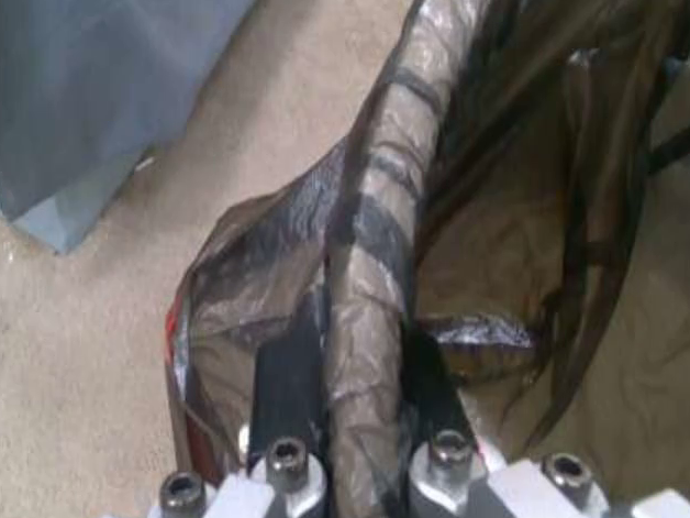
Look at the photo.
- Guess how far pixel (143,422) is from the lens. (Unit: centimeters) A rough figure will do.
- I'd say 48 cm.
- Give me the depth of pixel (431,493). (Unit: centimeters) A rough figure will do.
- Around 10 cm.
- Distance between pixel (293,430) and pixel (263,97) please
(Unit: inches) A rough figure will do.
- The distance is about 25 in.
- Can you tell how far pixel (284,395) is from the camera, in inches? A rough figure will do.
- 5 in.
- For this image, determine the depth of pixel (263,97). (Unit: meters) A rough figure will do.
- It's 0.70 m away.
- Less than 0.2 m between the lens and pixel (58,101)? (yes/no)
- no
